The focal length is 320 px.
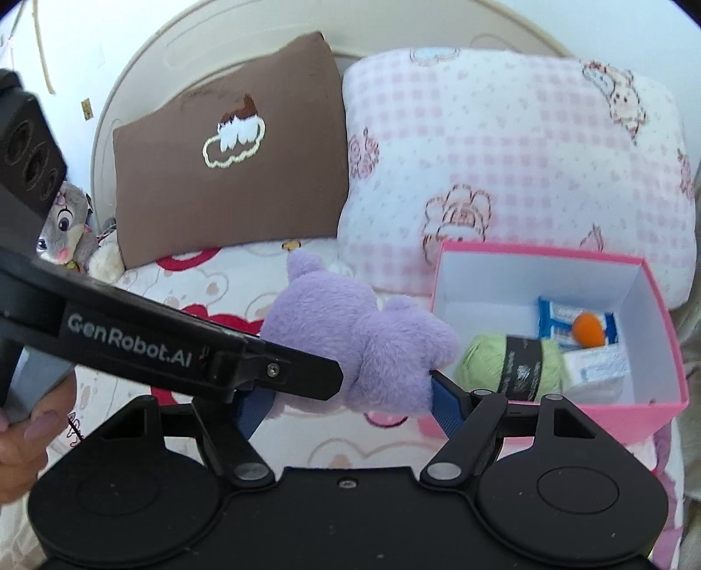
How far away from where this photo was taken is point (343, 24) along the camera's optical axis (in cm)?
40.4

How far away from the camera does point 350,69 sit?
0.42 meters

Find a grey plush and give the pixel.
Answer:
(66, 228)

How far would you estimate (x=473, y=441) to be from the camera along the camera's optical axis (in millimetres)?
67

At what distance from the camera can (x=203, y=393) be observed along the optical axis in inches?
3.14

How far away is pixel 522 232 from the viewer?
1.283 ft

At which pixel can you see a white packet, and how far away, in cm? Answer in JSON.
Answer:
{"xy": [600, 364], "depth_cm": 27.2}

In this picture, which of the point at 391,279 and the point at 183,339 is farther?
the point at 391,279

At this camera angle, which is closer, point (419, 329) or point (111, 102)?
point (419, 329)

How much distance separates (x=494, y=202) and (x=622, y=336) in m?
0.27

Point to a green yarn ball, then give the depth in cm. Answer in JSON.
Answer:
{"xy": [513, 364], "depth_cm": 29.0}

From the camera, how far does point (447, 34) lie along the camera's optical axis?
374 millimetres

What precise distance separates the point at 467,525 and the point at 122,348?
0.267 ft

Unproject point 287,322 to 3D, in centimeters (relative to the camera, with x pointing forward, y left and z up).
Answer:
(14.3, 2.6, -0.8)

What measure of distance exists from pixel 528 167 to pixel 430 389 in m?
0.39

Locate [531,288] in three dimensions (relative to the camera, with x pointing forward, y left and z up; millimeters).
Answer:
(385, -245, 21)

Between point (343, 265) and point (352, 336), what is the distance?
37.5cm

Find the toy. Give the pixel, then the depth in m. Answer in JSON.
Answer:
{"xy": [364, 338], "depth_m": 0.137}

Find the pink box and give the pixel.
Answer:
(657, 325)

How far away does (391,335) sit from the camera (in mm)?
135

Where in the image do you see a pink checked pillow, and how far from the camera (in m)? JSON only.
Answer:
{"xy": [504, 154], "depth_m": 0.375}

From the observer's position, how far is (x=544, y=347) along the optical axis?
11.62 inches

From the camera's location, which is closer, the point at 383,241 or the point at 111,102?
the point at 383,241
